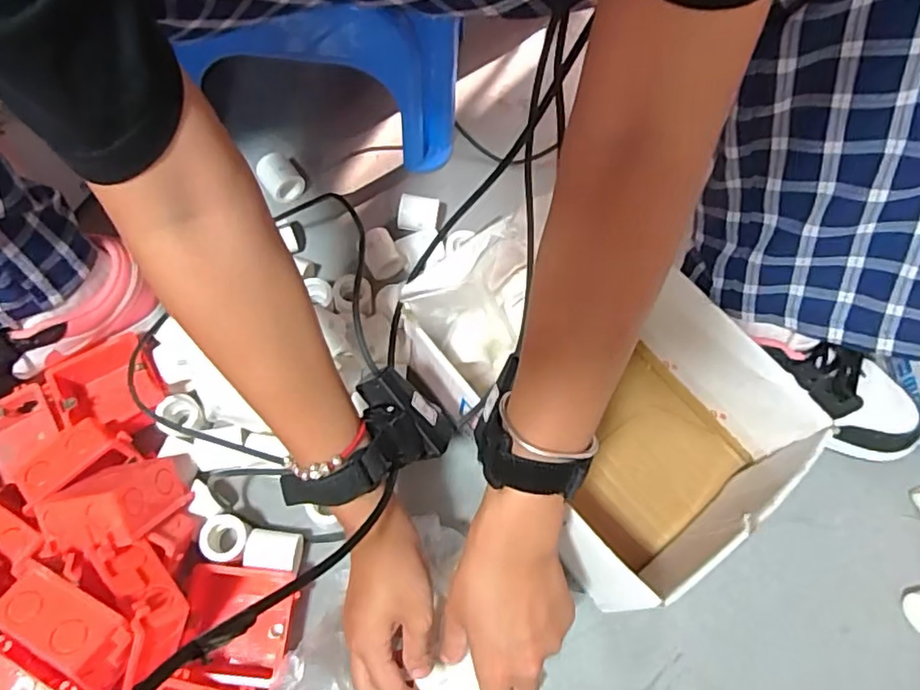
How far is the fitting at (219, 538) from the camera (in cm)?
49.4
